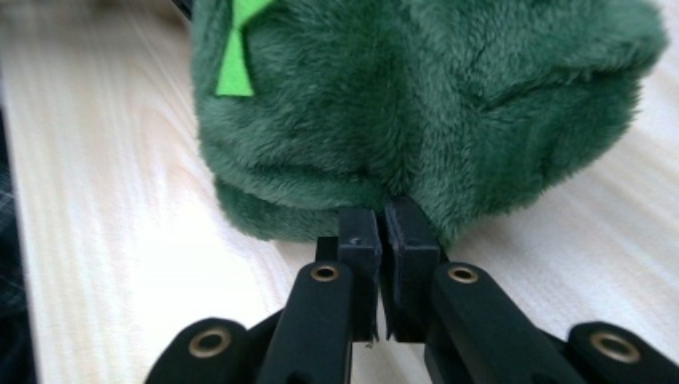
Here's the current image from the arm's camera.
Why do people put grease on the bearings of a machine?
Grease reduces friction and wear so the moving parts turn smoothly and last longer.

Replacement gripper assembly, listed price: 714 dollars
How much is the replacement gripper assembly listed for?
714 dollars

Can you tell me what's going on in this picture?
A black two-fingered gripper is closed at the edge of a fuzzy dark green plush item with bright green felt on it, lying on a pale wood-look surface.

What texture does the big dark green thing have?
Soft, fuzzy, short pile

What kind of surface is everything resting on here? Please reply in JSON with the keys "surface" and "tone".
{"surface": "wood-grain tabletop", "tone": "light"}

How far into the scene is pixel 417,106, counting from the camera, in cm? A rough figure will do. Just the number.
8

